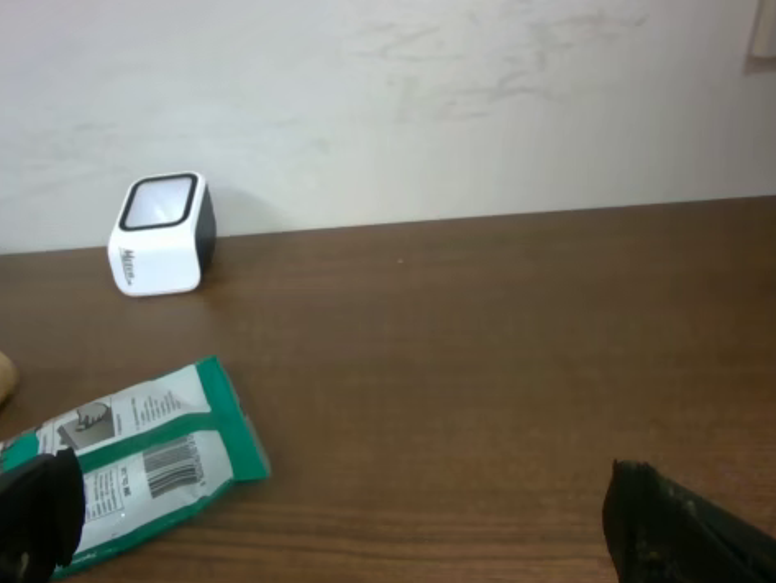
<question>Distance between end-effector fingertips and the small barcode seen at (173, 459)?
[1] 533 millimetres
[2] 249 millimetres</question>
<answer>[2] 249 millimetres</answer>
